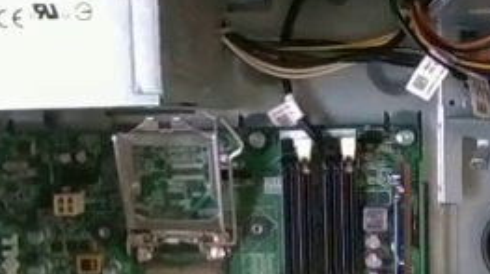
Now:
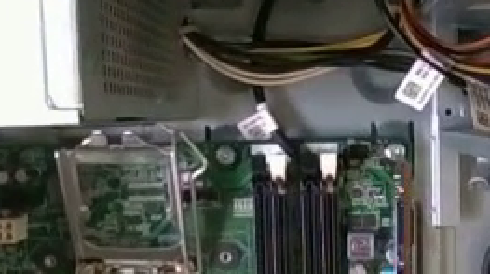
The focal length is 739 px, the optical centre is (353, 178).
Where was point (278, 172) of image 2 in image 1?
[304, 154]
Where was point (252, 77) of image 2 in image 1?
[281, 71]
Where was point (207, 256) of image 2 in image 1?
[241, 228]
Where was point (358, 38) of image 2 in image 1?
[374, 37]
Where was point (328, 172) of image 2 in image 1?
[348, 154]
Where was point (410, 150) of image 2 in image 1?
[419, 135]
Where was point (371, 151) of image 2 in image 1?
[384, 137]
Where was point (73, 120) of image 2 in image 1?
[155, 102]
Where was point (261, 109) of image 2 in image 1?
[288, 99]
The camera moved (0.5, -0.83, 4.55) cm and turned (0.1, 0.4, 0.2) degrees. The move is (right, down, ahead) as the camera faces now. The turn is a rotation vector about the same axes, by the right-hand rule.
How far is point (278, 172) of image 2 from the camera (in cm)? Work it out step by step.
Match in image 1: (304, 154)
Lens distortion: small
Corrected for the turn = (304, 154) rotated by (-0.1, -0.4, -0.2) degrees = (299, 155)
Parallax in x = 299 - 278 = 21 px
Pixels from centre = 299 - 353 = -54 px
Depth = (focal length * move right - pixels from centre * move ahead) / parallax = (739 * 0.5 - (-54) * 4.55) / 21 = (369.5 - (-245.7)) / 21 = 615.2 / 21 = 29.3 cm
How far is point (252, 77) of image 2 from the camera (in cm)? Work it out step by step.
Match in image 1: (281, 71)
Lens distortion: small
Corrected for the turn = (281, 71) rotated by (-0.1, -0.4, -0.2) degrees = (275, 73)
Parallax in x = 275 - 252 = 23 px
Pixels from centre = 275 - 353 = -78 px
Depth = (focal length * move right - pixels from centre * move ahead) / parallax = (739 * 0.5 - (-78) * 4.55) / 23 = (369.5 - (-354.9)) / 23 = 724.4 / 23 = 31.5 cm
